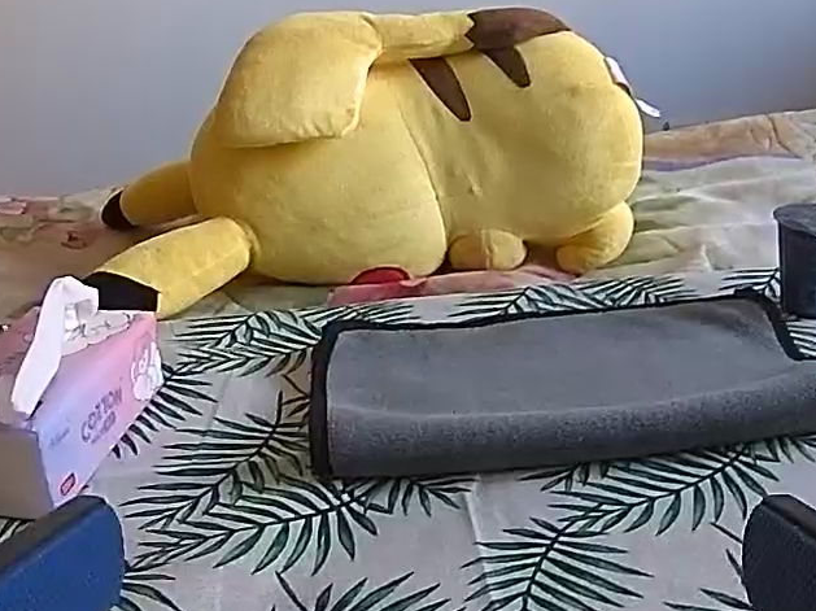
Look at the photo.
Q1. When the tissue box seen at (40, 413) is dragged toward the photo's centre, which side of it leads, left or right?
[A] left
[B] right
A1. B

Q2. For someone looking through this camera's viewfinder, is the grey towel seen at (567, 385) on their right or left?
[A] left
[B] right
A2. B

